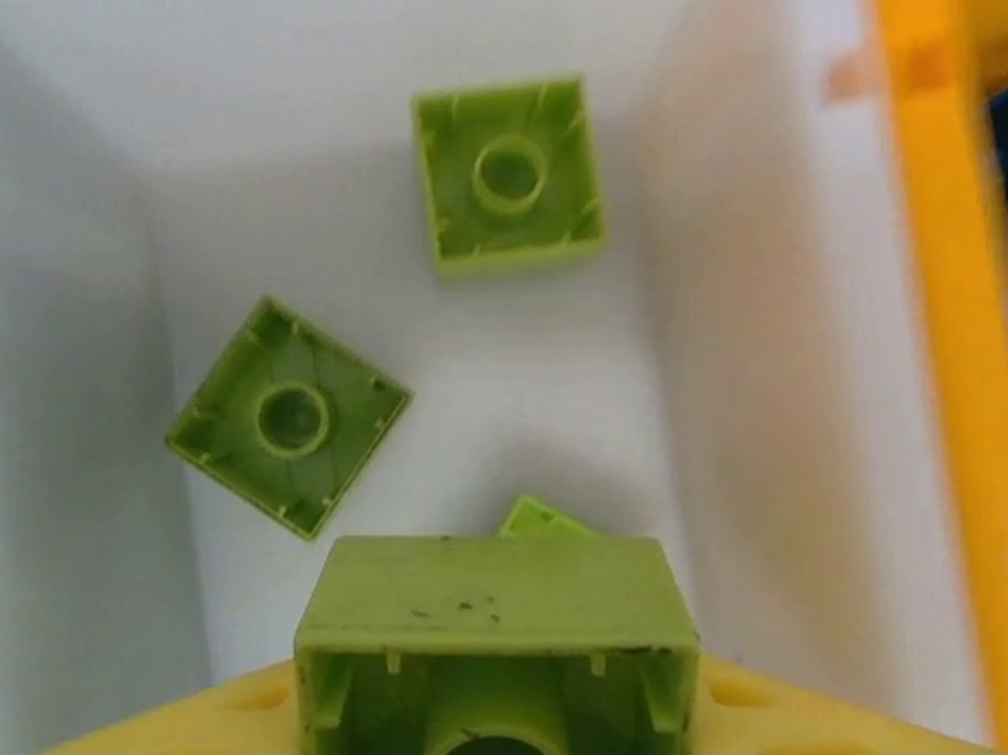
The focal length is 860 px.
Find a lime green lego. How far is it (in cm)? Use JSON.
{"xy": [497, 690], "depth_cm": 7.4}
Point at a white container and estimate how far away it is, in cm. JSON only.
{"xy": [66, 397], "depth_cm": 12.4}
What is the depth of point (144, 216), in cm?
16.5
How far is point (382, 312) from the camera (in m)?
0.171
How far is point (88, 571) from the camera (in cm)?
12.2
